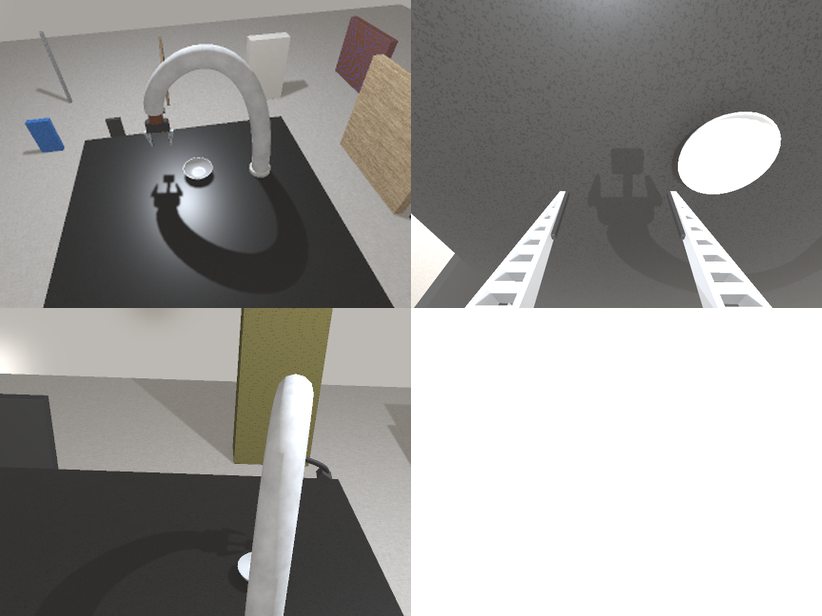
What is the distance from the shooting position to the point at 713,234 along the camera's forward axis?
1.225ft

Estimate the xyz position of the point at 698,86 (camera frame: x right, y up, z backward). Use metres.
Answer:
(0.099, 0.081, -0.217)

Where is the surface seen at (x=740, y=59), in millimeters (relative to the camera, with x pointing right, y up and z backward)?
(139, 106, -202)

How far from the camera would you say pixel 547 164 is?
27.5cm

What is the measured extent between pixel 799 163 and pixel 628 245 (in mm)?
336

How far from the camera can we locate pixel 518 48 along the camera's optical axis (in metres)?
0.194

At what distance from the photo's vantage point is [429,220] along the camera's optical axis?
1.120 ft

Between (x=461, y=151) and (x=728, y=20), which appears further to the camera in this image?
(x=461, y=151)

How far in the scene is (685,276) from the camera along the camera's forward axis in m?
0.470

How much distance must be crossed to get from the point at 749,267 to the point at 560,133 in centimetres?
54.9

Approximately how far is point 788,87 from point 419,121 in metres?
0.469

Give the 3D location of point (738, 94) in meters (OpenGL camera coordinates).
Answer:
(0.150, 0.073, -0.222)

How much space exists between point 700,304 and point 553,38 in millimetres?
784

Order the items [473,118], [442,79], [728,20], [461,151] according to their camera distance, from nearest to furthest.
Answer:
[728,20], [442,79], [473,118], [461,151]

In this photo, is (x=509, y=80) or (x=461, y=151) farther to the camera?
(x=461, y=151)

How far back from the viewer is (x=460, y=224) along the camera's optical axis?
0.348 meters

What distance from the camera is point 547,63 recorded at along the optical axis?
20.2 centimetres

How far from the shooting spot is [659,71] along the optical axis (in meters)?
0.208

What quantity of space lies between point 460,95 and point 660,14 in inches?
9.77

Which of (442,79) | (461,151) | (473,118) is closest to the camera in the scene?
(442,79)

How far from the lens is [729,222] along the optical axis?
0.354 meters

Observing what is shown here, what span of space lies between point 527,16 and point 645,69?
0.131 metres

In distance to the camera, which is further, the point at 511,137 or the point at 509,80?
the point at 511,137
